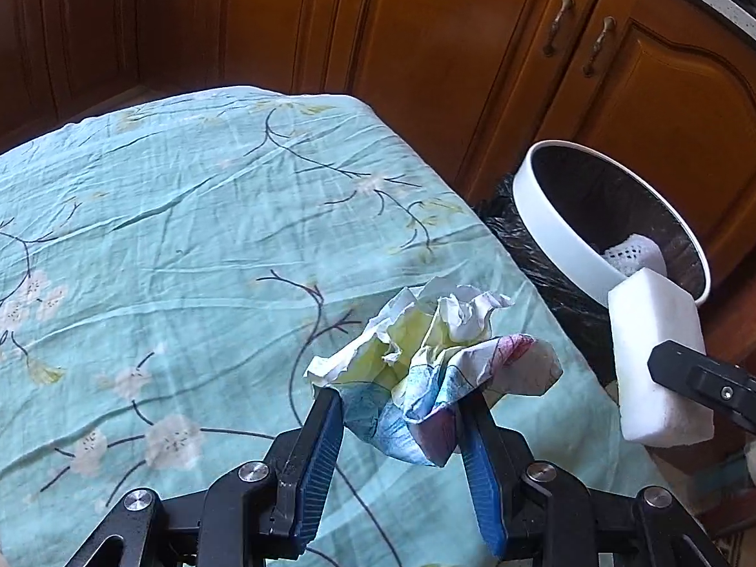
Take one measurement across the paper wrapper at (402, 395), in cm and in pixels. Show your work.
Real span: about 5.2 cm
Endpoints: (355, 433), (490, 327)
Apparent span = sqrt((490 - 355)^2 + (433 - 327)^2) = 172 px
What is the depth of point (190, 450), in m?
0.14
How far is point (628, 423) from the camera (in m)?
0.15
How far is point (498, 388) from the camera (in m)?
0.11
